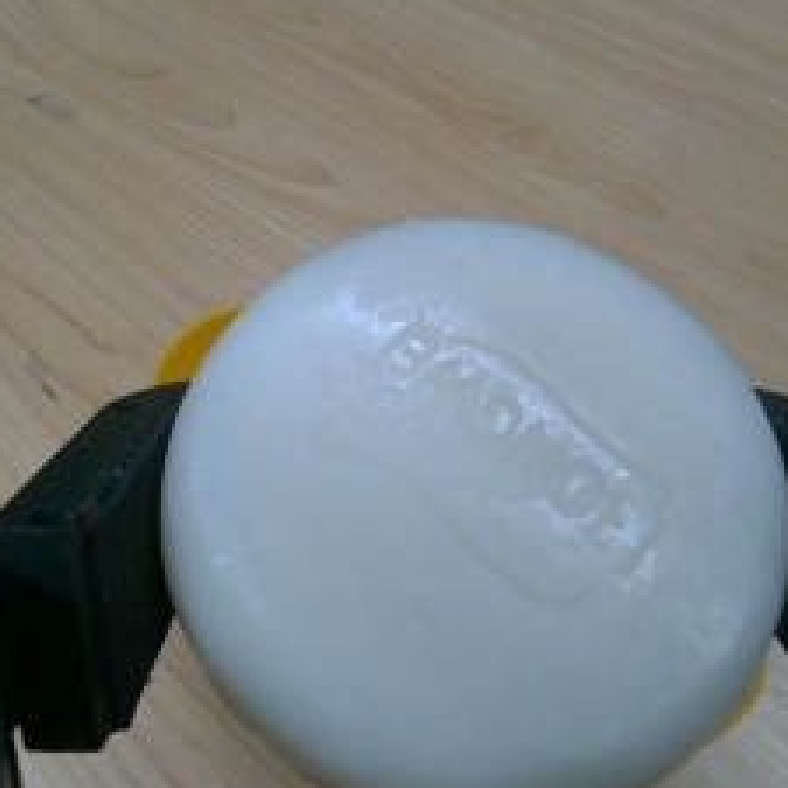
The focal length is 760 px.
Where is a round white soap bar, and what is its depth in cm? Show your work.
Pixel: (478, 499)
Endpoints: (162, 521), (786, 521)
Span in pixels = 786 - 162 = 624 px
True span ≈ 6.1 cm
Depth = focal length × true span / span in pixels = 760 × 6.1 / 624 = 7.4 cm
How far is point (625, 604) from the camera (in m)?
0.068
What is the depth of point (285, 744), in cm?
6.8
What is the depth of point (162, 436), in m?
0.085
